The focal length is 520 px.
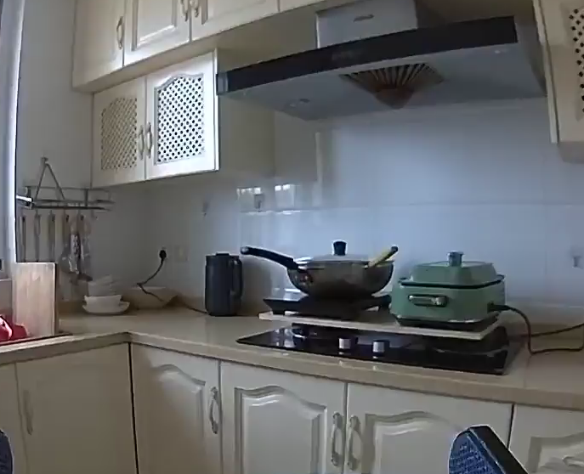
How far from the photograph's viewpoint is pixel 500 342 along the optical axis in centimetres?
128.8

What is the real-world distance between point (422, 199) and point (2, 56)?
1764 mm

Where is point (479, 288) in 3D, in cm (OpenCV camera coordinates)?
(43.6, 11.2, 115.7)

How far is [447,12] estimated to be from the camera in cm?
134.5

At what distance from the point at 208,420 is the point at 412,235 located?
865 millimetres

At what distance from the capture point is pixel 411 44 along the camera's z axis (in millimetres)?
1161

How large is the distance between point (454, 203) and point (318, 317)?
602mm

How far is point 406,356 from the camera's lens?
4.085ft

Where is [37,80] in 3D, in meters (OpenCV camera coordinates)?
(-1.033, -0.674, 1.935)

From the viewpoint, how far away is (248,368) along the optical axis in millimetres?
1349

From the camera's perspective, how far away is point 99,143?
2.136 metres

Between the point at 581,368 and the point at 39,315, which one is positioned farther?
the point at 39,315

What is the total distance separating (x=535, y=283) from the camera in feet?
4.783

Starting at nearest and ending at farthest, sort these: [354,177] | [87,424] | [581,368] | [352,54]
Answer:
[581,368], [352,54], [87,424], [354,177]

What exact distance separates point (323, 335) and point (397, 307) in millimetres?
302

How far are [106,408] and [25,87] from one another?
1326 mm

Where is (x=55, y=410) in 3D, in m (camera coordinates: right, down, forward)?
(-0.680, 0.502, 1.355)

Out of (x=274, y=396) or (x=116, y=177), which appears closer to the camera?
(x=274, y=396)

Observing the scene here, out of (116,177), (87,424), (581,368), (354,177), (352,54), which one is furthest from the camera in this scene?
(116,177)

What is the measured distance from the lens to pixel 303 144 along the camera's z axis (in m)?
1.928

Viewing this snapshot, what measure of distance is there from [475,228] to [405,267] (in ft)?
0.882

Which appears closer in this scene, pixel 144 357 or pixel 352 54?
pixel 352 54

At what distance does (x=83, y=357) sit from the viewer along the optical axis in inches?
57.12
